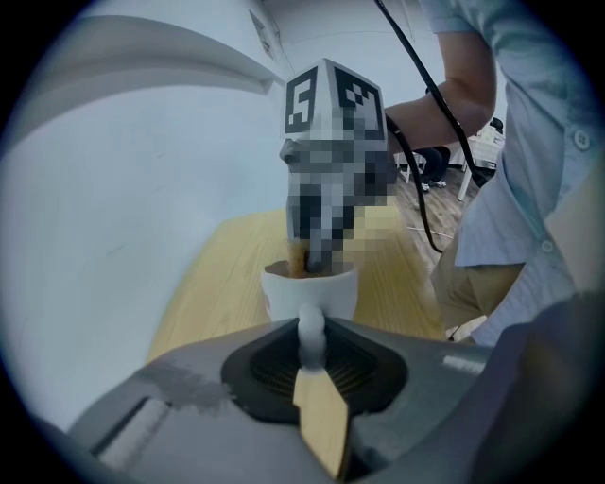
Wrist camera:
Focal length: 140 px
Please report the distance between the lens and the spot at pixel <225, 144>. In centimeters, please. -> Looks like 55.4 cm.
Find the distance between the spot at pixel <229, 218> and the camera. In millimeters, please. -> Approximately 592 mm.
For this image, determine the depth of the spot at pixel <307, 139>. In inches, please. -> It's 4.6 in away.
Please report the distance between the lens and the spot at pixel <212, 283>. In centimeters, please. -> Around 30.3 cm.
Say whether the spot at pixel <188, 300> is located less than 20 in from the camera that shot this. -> Yes
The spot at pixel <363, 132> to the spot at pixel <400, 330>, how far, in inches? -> It's about 9.2 in.
